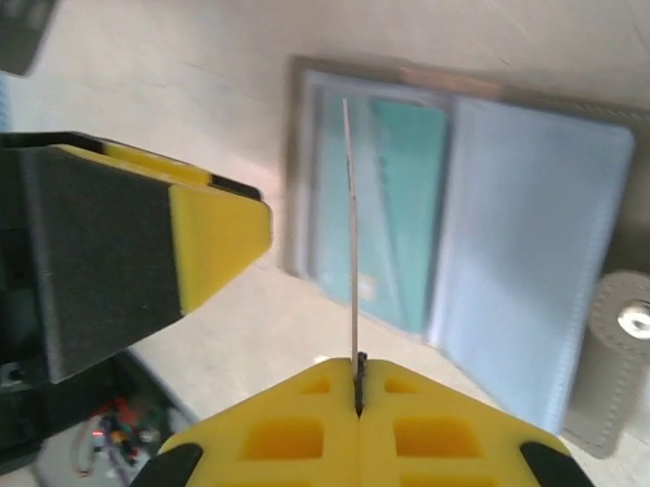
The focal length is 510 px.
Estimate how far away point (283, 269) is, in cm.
26.4
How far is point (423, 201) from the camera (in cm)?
18.2
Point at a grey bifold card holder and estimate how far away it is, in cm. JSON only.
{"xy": [602, 315], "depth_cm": 13.0}
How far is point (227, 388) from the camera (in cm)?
32.8
